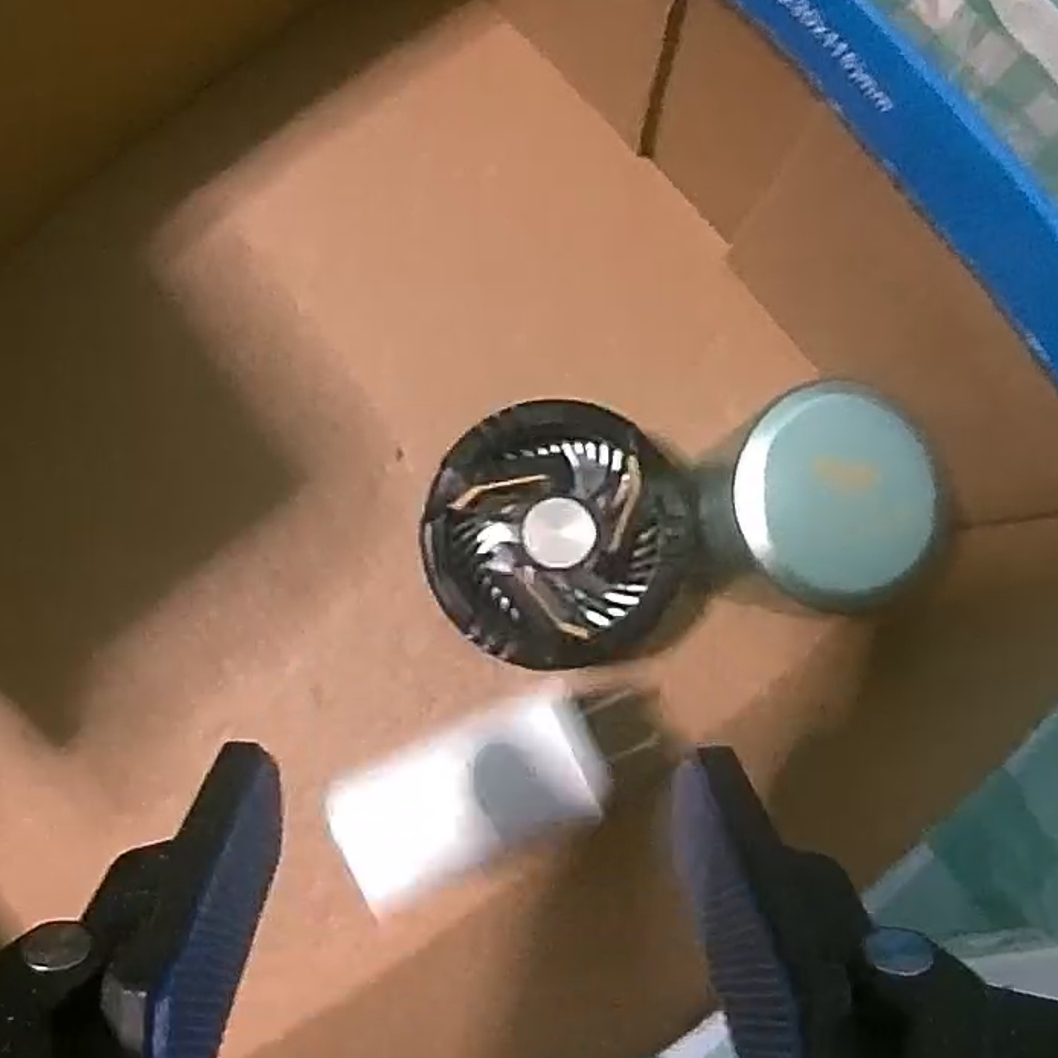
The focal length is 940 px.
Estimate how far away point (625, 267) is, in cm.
22.2
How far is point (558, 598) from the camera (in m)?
0.191
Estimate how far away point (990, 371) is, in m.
0.152
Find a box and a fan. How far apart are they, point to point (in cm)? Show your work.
Box: at (43, 348), depth ≈ 22.6 cm
Fan: at (560, 548), depth ≈ 19.1 cm
Gap in the image plane ≈ 14.1 cm
Depth gap = 22.6 - 19.1 = 3.5 cm
Distance = √(gap in the image plane² + depth gap²) = √(14.1² + 3.5²) = 14.5 cm
